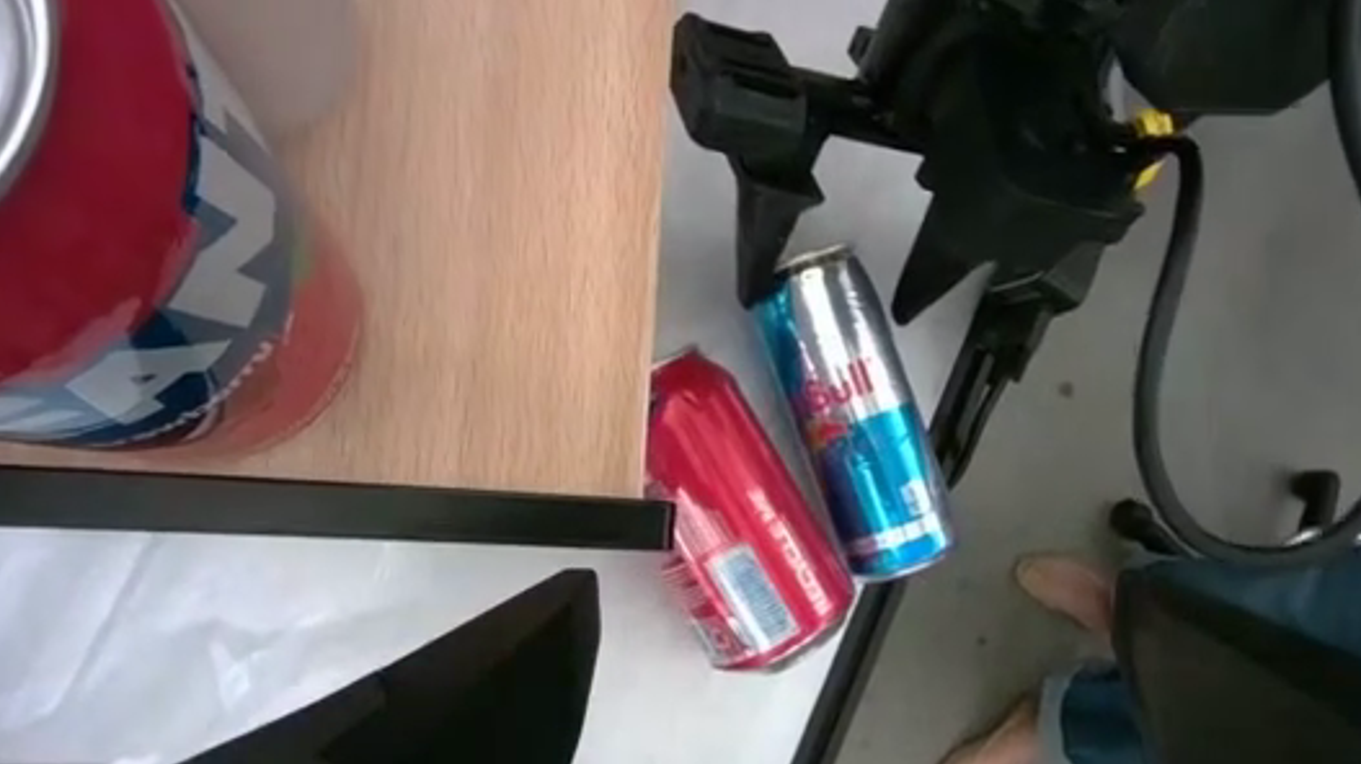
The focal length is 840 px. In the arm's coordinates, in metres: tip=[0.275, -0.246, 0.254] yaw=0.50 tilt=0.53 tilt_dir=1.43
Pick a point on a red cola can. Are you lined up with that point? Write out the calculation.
Red cola can: pixel (148, 295)
Where the gripper would land: (671, 563)
Gap right in the picture ≈ -0.084 m
Gap up in the picture ≈ 0.038 m
Picture right, in the arm's axes = (cos(yaw), sin(yaw)) = (cos(0.50), sin(0.50)) = (0.878, 0.479)
Picture up, in the arm's axes = (-sin(yaw), cos(yaw)) = (-0.479, 0.878)
Move = gap right × picture right + gap up × picture up = -0.084 × (0.878, 0.479) + 0.038 × (-0.479, 0.878) = (-0.092, -0.007) m
Target = tip + move = (0.275, -0.246) + (-0.092, -0.007) = (0.183, -0.253) m
Length of the move = √((-0.092)² + (-0.007)²) = 0.092 m
Lined up (within 0.02 m)? 0.092 ≥ 0.02, so no
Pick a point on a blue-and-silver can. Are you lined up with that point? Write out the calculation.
Blue-and-silver can: pixel (819, 318)
Where the gripper would land: (671, 563)
Gap right in the picture ≈ 0.079 m
Gap up in the picture ≈ 0.091 m
Picture right, in the arm's axes = (cos(yaw), sin(yaw)) = (cos(0.50), sin(0.50)) = (0.878, 0.479)
Picture up, in the arm's axes = (-sin(yaw), cos(yaw)) = (-0.479, 0.878)
Move = gap right × picture right + gap up × picture up = 0.079 × (0.878, 0.479) + 0.091 × (-0.479, 0.878) = (0.026, 0.118) m
Target = tip + move = (0.275, -0.246) + (0.026, 0.118) = (0.301, -0.128) m
Length of the move = √(0.026² + 0.118²) = 0.121 m
Lined up (within 0.02 m)? 0.121 ≥ 0.02, so no
